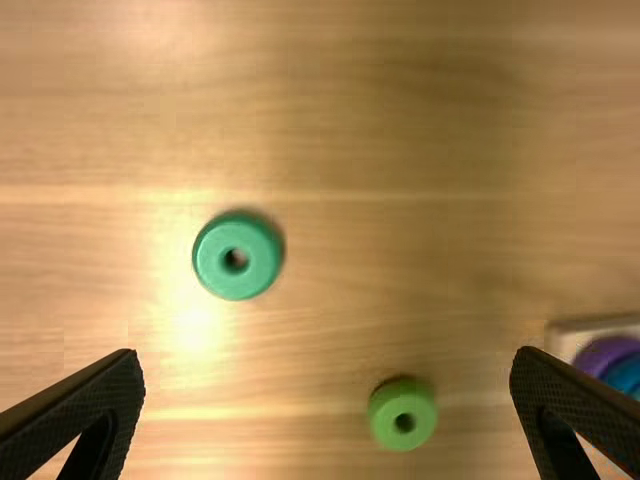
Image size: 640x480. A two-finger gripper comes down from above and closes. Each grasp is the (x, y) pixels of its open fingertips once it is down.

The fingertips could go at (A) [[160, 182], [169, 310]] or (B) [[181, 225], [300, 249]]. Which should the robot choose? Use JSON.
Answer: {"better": "B", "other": "misses"}

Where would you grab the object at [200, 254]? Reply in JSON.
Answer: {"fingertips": [[181, 233], [291, 278]]}

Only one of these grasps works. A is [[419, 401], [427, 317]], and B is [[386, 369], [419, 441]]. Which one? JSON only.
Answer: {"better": "B", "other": "finger_hits_object"}

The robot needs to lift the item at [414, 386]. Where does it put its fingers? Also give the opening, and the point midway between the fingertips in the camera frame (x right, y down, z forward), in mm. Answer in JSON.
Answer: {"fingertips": [[356, 427], [442, 387]], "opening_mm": 73, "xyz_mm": [59, 132, 302]}

